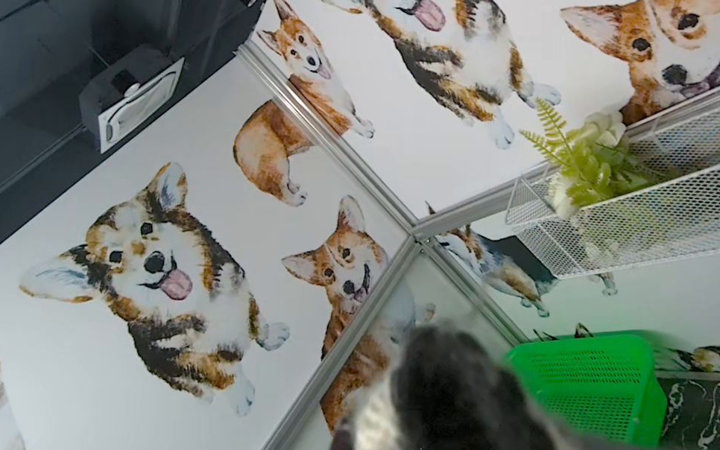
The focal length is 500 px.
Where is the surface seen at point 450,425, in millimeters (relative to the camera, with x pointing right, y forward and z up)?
(15, 85, -30)

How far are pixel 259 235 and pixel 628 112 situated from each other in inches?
26.27

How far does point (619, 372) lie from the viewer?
92.8 centimetres

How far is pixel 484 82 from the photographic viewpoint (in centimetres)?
73.2

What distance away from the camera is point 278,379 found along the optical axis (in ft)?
3.109

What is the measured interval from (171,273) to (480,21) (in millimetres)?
644

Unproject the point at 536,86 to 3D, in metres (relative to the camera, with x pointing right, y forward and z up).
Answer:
(0.249, 0.679, 0.183)

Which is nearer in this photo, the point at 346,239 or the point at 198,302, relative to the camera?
the point at 198,302

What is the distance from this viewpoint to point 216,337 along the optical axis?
91.5 centimetres

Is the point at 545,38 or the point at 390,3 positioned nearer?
the point at 545,38

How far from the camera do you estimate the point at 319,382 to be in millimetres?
969

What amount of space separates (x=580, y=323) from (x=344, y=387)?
47.3 cm

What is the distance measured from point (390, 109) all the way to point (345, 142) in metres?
0.187

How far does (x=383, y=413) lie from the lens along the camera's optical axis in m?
0.088

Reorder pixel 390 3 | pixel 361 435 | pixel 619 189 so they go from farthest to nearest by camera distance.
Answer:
pixel 390 3 → pixel 619 189 → pixel 361 435

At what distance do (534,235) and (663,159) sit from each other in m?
0.183

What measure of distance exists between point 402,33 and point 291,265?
46.9cm

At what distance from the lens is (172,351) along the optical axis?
0.882 meters

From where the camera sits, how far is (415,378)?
3.47 inches

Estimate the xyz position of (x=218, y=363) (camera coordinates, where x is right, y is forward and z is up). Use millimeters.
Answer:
(-241, 910, -216)

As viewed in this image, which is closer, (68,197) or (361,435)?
(361,435)

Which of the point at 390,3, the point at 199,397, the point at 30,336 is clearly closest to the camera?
the point at 390,3

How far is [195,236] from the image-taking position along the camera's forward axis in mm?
931
